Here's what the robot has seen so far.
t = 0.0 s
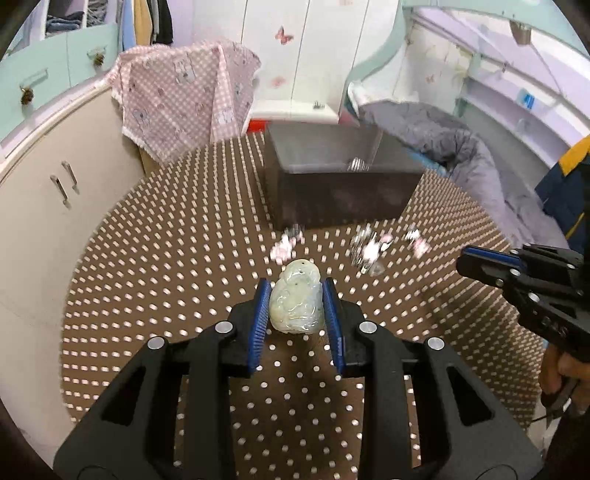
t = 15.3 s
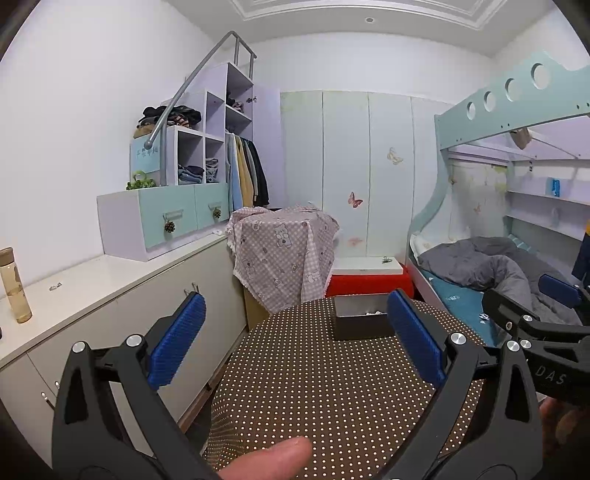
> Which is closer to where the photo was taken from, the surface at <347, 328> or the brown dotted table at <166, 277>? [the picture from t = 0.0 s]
surface at <347, 328>
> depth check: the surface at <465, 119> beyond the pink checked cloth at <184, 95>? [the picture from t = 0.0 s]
Yep
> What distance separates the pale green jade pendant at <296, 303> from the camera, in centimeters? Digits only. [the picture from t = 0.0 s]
11.4
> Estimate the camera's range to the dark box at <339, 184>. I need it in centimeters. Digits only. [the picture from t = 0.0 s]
17.5
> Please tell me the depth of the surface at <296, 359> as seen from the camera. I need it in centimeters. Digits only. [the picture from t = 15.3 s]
39.5
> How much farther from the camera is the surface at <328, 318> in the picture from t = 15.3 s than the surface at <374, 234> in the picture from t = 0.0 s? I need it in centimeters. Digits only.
33.1
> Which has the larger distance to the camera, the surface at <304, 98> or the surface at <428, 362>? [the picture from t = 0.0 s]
surface at <304, 98>
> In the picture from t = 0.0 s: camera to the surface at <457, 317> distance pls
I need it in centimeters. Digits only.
16.1
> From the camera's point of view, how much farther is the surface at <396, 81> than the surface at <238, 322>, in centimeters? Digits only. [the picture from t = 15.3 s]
22.3
